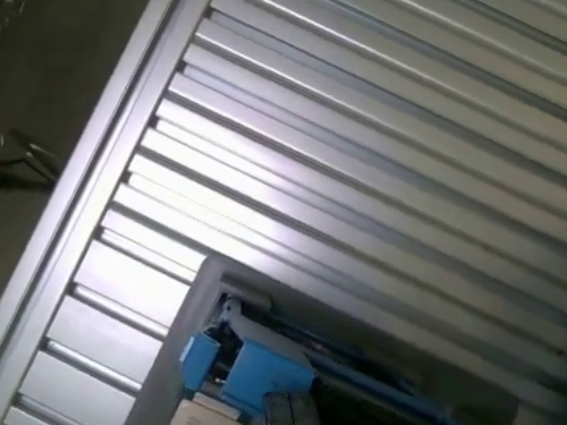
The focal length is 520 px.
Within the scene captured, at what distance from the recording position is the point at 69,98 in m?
1.123

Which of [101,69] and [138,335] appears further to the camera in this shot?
[101,69]

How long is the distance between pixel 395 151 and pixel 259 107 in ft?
0.299

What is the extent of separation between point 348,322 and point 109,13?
3.450ft

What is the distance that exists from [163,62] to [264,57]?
6.6cm

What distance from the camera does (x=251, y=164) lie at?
1.090 feet

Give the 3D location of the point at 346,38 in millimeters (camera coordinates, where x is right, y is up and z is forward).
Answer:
(41, 113, 339)

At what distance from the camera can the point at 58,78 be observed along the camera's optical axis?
1.125 metres

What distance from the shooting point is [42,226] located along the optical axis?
323 mm

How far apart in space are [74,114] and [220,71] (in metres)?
0.902

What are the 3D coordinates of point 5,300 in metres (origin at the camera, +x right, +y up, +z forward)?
(-0.177, -0.056, 0.318)

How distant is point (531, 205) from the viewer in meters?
0.339

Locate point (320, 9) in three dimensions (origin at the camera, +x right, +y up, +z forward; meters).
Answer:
(0.024, 0.132, 0.340)

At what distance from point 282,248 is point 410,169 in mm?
96

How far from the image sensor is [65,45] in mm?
1129

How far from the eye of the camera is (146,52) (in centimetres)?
33.2

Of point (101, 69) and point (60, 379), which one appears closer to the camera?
point (60, 379)

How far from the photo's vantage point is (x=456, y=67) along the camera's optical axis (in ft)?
1.119

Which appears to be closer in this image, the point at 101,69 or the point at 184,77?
the point at 184,77

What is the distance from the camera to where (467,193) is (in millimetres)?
337

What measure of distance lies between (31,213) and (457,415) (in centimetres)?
106.2
